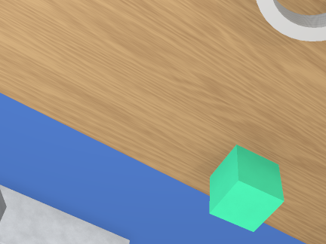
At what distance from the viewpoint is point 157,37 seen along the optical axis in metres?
0.42

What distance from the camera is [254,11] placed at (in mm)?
397

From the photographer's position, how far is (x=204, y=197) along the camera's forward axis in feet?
6.11

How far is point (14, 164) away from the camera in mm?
1834

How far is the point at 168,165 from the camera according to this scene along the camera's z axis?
510 millimetres

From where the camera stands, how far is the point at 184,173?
1.689ft

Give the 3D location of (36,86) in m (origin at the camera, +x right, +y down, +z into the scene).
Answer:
(-0.117, -0.033, 0.464)

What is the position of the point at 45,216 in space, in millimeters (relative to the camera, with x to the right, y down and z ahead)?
(-443, 361, 1907)

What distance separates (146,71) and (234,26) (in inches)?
3.57

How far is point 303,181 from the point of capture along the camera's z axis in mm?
508

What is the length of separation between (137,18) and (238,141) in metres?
0.16

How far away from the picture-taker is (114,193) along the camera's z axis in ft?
6.19

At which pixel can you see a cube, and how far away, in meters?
[245, 189], 0.449 meters
